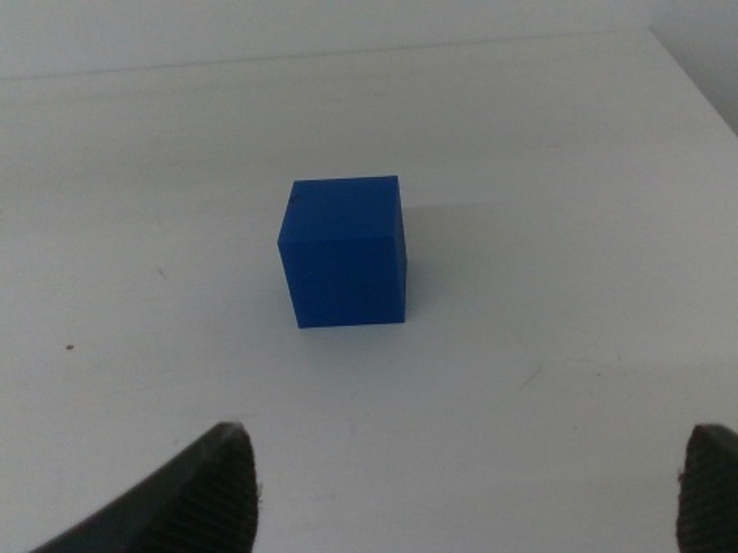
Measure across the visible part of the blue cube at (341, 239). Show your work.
Actual size ~ 6.9 cm
Endpoints: (338, 178), (346, 324)
Apparent size = sqrt((346 - 338)**2 + (324 - 178)**2) = 146 px
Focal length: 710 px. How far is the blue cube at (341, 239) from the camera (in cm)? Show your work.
Depth = focal length * actual size / apparent size = 710 * 6.9 / 146 = 33.6 cm
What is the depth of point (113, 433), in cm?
29.1
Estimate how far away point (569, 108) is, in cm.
49.7
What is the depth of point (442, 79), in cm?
55.4
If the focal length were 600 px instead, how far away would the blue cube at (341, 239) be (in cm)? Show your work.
Depth = focal length * actual size / apparent size = 600 * 6.9 / 146 = 28.4 cm
